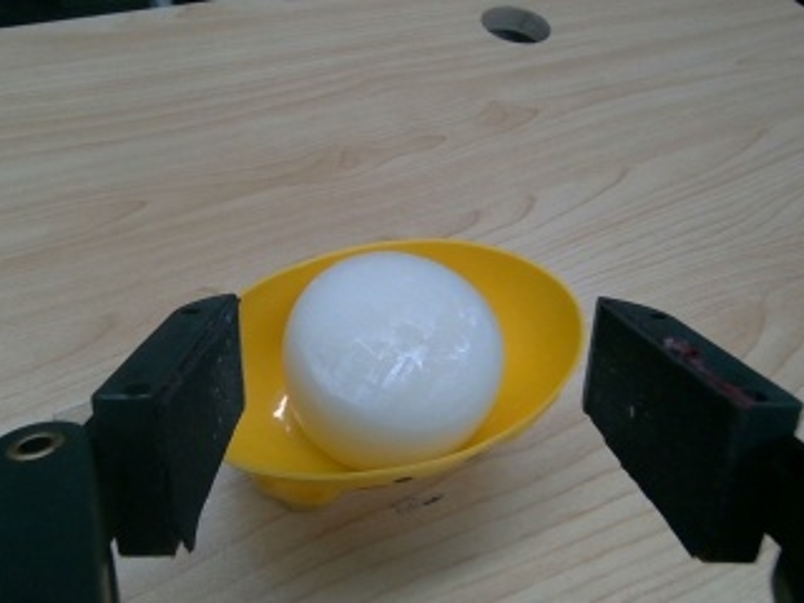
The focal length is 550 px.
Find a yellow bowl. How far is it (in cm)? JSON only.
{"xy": [320, 483], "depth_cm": 14.1}
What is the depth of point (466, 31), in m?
0.372
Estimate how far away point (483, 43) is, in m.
0.366
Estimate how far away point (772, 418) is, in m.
0.066
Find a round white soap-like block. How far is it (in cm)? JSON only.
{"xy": [393, 335], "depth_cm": 15.2}
